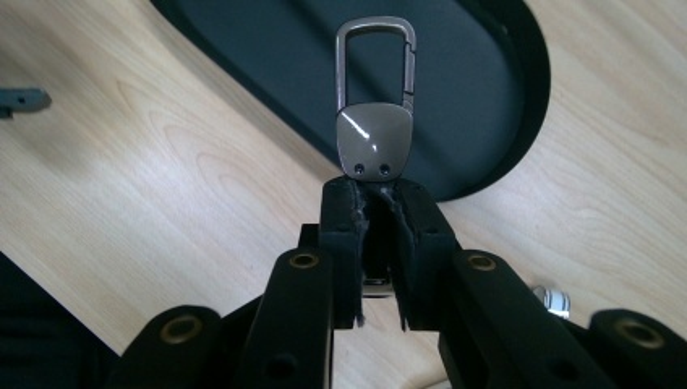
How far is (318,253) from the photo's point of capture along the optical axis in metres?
0.07

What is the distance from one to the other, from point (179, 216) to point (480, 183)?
0.675 feet

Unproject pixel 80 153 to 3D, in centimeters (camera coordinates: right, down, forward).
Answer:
(-18.0, -2.8, 23.9)

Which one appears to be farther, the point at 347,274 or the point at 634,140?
the point at 634,140

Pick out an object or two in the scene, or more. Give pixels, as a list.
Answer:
- grey metal carabiner key clip (373, 104)

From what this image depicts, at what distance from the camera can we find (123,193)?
239 millimetres

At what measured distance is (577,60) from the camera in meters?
0.25

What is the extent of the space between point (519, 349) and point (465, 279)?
1.8 centimetres

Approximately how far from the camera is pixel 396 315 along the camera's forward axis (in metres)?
0.24

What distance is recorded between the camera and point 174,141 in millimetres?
240

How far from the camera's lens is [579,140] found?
9.66 inches

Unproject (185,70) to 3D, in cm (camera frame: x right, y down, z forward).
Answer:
(-10.8, -8.5, 24.1)

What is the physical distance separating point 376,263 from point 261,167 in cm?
16.4

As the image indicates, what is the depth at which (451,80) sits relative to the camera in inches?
9.53

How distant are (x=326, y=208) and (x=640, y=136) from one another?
27.1 cm

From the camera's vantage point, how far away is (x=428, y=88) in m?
0.24

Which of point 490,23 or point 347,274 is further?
point 490,23
